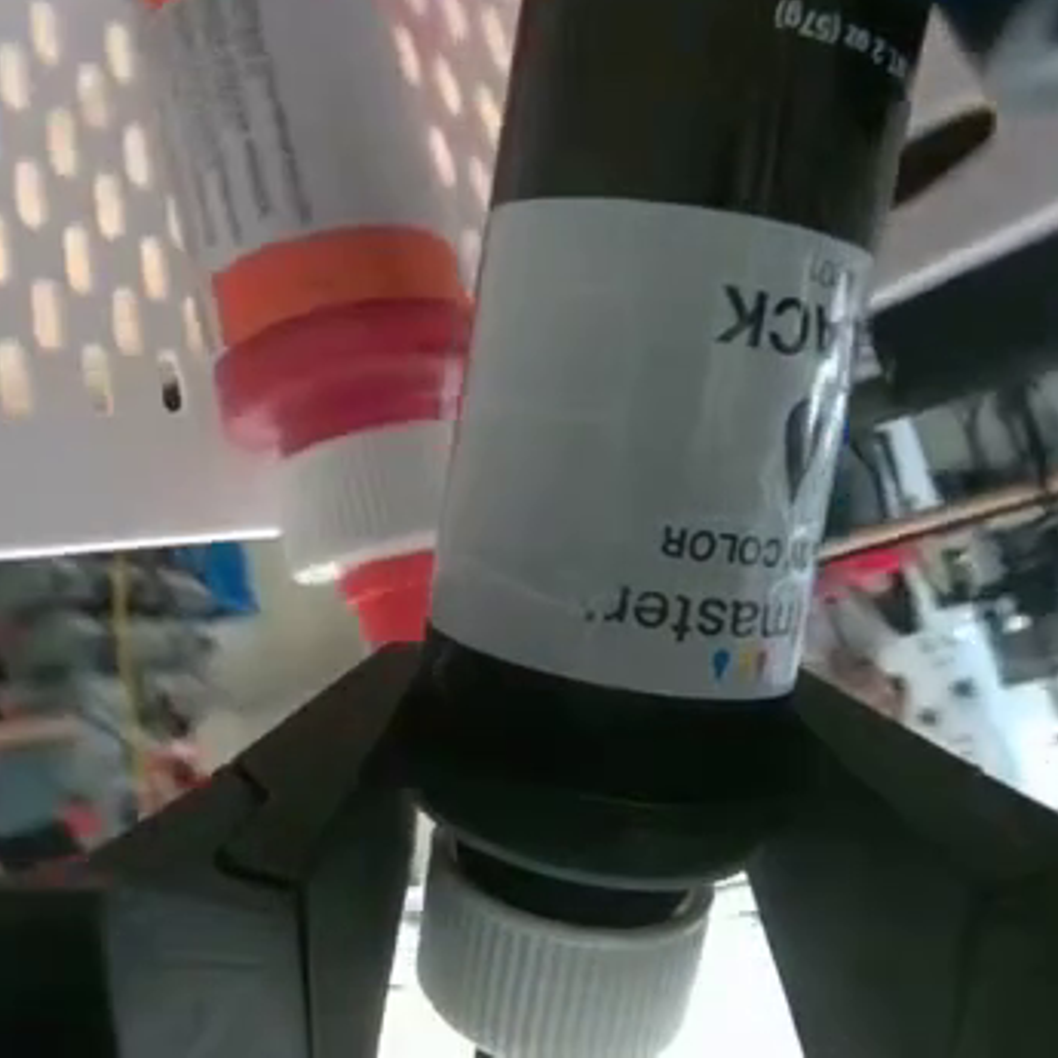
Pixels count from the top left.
- Not the length, the width: how wide is the white label at (651, 418) in inches?
- It's about 1.2 inches across.
- What's the camera depth reading for the white cap at (550, 992) in inches?
- Estimated at 3.3 inches.
- Tell me how far it is between the white label at (651, 418) and the white cap at (550, 992). I need it in inches.
- ~1.9 inches
